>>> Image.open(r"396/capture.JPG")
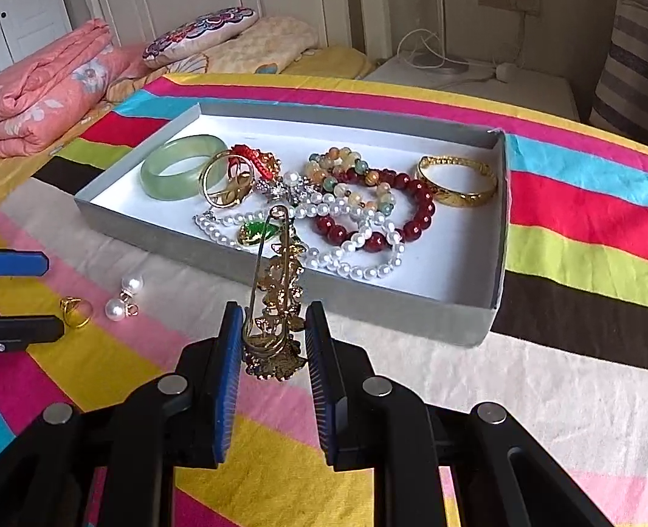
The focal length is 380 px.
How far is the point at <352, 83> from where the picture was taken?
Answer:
I'd estimate 0.411 metres.
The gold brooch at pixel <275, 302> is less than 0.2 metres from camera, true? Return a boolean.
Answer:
true
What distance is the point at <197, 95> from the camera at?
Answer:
Around 0.444 metres.
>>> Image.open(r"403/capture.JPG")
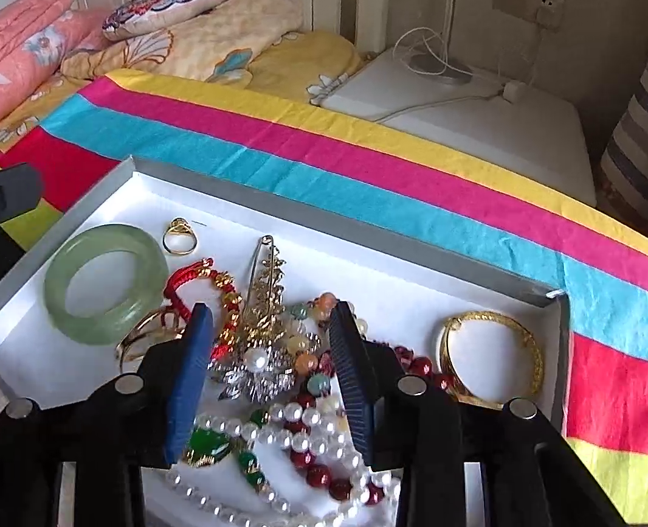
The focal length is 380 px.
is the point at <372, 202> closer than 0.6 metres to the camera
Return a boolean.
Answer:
true
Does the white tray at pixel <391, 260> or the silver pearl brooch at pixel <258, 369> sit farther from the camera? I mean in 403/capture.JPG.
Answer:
It would be the white tray.
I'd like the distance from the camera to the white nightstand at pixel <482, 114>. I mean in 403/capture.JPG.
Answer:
0.627 metres or so.
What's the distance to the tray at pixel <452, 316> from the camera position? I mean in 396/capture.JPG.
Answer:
0.158 metres or so.
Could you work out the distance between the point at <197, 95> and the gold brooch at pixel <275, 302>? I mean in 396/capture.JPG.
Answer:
~0.421 metres
